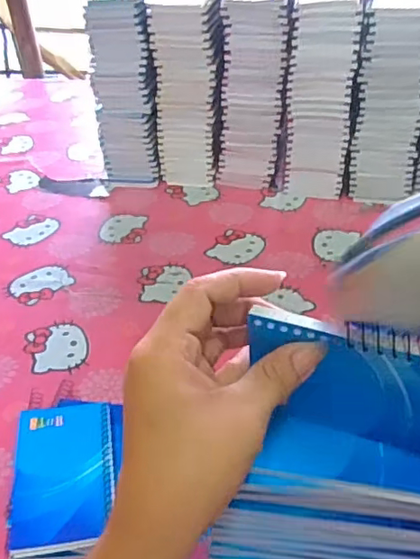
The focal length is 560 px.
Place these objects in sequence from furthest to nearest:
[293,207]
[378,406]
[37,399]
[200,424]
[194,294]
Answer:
[293,207]
[37,399]
[378,406]
[194,294]
[200,424]

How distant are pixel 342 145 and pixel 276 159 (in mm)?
107

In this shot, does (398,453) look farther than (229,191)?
No

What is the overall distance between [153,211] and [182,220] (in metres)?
0.055

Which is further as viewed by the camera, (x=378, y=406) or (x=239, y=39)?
(x=239, y=39)

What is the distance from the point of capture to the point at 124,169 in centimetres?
95.4

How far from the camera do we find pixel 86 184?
3.175 ft

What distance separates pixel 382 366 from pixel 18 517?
1.116 ft

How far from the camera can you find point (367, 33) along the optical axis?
29.25 inches

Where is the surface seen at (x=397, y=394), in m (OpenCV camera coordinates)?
(0.089, 0.055, 0.272)

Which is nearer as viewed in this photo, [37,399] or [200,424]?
[200,424]

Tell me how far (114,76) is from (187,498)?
0.771 metres

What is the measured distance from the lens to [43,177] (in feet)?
3.292

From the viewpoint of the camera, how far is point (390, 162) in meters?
0.847

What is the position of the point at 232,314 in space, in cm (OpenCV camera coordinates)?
(1.1, 1.7, 28.1)

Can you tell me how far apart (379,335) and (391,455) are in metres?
0.083

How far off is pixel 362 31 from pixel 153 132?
0.348 metres

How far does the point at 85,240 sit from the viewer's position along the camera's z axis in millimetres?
840

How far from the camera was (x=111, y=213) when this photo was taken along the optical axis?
89.3 cm

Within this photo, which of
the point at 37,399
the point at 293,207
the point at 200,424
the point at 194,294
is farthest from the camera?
the point at 293,207

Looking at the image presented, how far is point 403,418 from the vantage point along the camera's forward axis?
282 mm

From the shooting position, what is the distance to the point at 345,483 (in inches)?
11.54

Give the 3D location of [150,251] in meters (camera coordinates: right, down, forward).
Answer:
(-0.086, -0.041, 0.816)
